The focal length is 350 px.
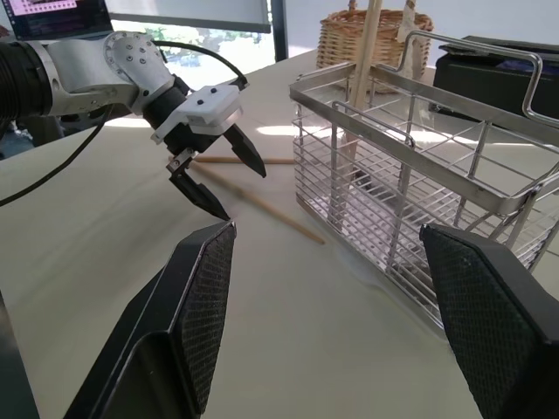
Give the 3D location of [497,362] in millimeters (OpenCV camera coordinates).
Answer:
(41, 29, 64)

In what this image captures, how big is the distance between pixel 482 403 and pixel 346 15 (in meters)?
0.79

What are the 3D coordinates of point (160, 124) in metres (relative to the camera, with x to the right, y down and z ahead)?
(-0.112, -0.082, 0.329)

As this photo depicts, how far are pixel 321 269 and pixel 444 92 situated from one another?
7.00 inches

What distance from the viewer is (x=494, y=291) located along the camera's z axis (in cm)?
6.5

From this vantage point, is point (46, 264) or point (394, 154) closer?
point (394, 154)

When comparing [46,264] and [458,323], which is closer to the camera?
[458,323]

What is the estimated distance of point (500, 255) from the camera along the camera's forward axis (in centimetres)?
7.2

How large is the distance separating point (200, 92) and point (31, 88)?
133 mm

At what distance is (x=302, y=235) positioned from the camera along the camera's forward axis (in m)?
0.35

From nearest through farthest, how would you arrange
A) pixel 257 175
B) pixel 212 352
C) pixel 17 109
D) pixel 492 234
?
pixel 212 352 < pixel 492 234 < pixel 17 109 < pixel 257 175

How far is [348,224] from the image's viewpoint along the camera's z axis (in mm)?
338

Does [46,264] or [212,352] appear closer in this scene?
[212,352]

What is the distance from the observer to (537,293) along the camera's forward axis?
62 millimetres

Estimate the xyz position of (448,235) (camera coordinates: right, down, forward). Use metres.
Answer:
(0.043, 0.007, 0.086)

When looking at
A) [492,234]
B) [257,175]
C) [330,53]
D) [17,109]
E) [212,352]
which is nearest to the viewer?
[212,352]

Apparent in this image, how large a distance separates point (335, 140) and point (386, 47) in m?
0.42

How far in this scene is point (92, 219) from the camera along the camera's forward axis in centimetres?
39.3

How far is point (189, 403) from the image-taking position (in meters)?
0.07

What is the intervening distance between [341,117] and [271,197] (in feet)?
0.58

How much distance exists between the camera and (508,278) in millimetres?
66

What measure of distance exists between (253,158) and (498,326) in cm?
34.5

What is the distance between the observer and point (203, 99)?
1.002ft
